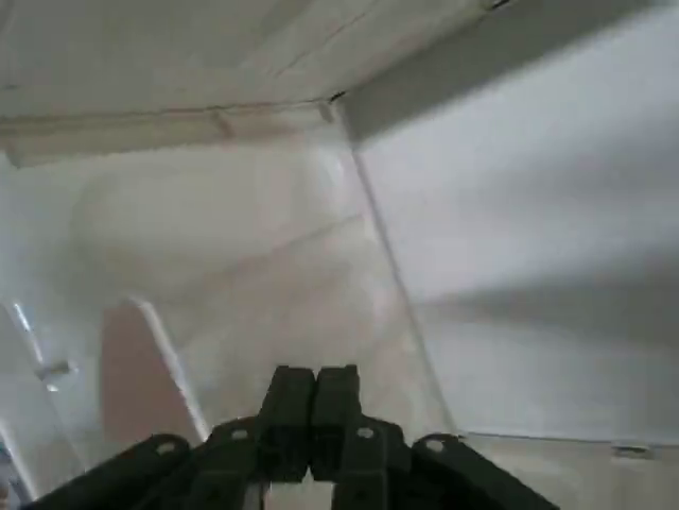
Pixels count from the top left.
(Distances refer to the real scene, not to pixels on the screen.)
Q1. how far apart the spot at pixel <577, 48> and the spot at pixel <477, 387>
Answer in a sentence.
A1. I get 19.4 centimetres.

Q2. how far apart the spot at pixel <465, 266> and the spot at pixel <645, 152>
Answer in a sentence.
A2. I get 10.1 centimetres.

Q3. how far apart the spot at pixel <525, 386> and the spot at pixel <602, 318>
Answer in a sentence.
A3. I get 6.2 centimetres.

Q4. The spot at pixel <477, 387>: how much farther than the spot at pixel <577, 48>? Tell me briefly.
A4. 8.4 centimetres, approximately.

